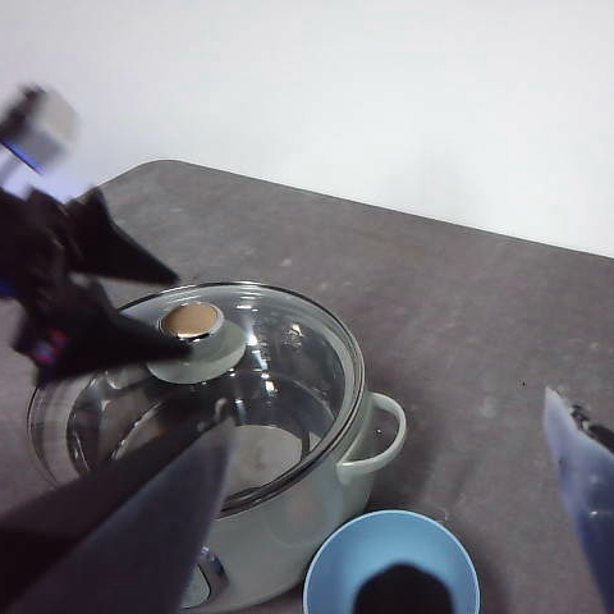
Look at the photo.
Tell me how much farther the gripper must advance to line up with the plate near (347, 563). 216 mm
Tell me how much farther the gripper must advance to line up with the steamer near (347, 491). 226 mm
Say whether I should move up or down, in my camera's view, to point at the steamer near (347, 491). Down
